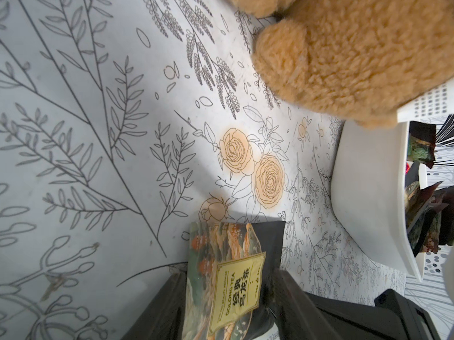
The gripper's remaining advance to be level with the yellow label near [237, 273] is 1.4 cm.
